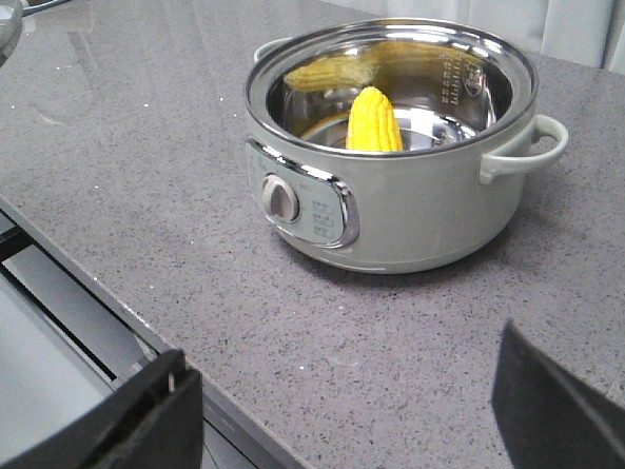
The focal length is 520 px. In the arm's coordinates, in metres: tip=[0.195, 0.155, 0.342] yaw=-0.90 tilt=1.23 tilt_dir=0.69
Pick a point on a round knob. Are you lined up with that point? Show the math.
Round knob: pixel (279, 199)
Going straight down, the gripper lands: below the image
Offset right in the image ≈ -0.057 m
Offset up in the image ≈ 0.260 m
Image right, in the arm's axes = (cos(yaw), sin(yaw)) = (cos(-0.90), sin(-0.90)) = (0.622, -0.783)
Image up, in the arm's axes = (-sin(yaw), cos(yaw)) = (0.783, 0.622)
Move = offset right · image right + offset up · image up = -0.057 · (0.622, -0.783) + 0.260 · (0.783, 0.622) = (0.168, 0.206) m
New position = tip + move = (0.195, 0.155) + (0.168, 0.206) = (0.363, 0.361) m
Distance to move = √(0.168² + 0.206²) = 0.266 m
Lined up (within 0.02 m)? 0.266 ≥ 0.02, so no
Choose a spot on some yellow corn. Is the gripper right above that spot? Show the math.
Yellow corn: pixel (373, 131)
Going straight down, the gripper lands: below the image
Offset right in the image ≈ 0.022 m
Offset up in the image ≈ 0.336 m
Image right, in the arm's axes = (cos(yaw), sin(yaw)) = (cos(-0.90), sin(-0.90)) = (0.622, -0.783)
Image up, in the arm's axes = (-sin(yaw), cos(yaw)) = (0.783, 0.622)
Move = offset right · image right + offset up · image up = 0.022 · (0.622, -0.783) + 0.336 · (0.783, 0.622) = (0.277, 0.192) m
New position = tip + move = (0.195, 0.155) + (0.277, 0.192) = (0.472, 0.347) m
Distance to move = √(0.277² + 0.192²) = 0.337 m
Lined up (within 0.02 m)? 0.337 ≥ 0.02, so no
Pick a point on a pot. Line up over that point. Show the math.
Pot: pixel (411, 210)
Going straight down, the gripper lands: below the image
Offset right in the image ≈ 0.042 m
Offset up in the image ≈ 0.232 m
Image right, in the arm's axes = (cos(yaw), sin(yaw)) = (cos(-0.90), sin(-0.90)) = (0.622, -0.783)
Image up, in the arm's axes = (-sin(yaw), cos(yaw)) = (0.783, 0.622)
Move = offset right · image right + offset up · image up = 0.042 · (0.622, -0.783) + 0.232 · (0.783, 0.622) = (0.208, 0.111) m
New position = tip + move = (0.195, 0.155) + (0.208, 0.111) = (0.403, 0.266) m
Distance to move = √(0.208² + 0.111²) = 0.236 m
Lined up to begin with (within 0.02 m)? 0.236 ≥ 0.02, so no
